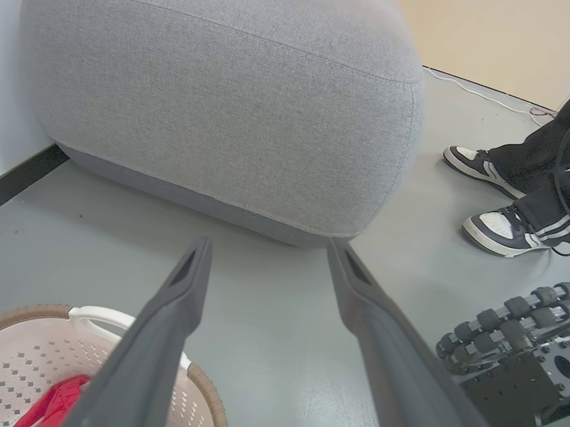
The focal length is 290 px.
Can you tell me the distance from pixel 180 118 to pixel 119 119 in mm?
96

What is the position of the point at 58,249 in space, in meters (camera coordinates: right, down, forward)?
(-0.351, 0.056, 0.431)

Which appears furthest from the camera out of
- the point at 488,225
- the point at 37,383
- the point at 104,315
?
the point at 488,225

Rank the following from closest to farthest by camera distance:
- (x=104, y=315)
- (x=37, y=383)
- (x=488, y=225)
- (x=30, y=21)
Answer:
(x=104, y=315), (x=37, y=383), (x=30, y=21), (x=488, y=225)

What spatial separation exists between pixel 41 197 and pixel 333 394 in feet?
1.878

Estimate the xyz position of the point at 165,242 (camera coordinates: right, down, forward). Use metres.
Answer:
(-0.201, 0.049, 0.483)

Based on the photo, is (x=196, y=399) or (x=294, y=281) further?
(x=294, y=281)

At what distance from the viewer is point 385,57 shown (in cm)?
30.8

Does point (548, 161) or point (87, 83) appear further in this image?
point (548, 161)

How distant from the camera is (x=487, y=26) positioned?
1.472 metres

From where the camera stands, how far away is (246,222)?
473 millimetres

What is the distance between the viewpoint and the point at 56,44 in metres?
0.329

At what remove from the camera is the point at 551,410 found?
0.276 meters

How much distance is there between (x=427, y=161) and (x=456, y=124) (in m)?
0.421

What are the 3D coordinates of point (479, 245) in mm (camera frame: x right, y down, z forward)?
(436, 73, 657)

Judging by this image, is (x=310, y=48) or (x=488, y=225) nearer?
(x=310, y=48)

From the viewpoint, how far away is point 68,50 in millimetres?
329

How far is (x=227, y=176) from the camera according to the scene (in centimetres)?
38.5

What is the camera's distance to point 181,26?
0.972ft

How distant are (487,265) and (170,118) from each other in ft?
2.240

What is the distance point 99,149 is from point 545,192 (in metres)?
0.865

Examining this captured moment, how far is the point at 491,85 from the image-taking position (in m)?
1.655

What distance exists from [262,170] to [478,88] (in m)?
1.833
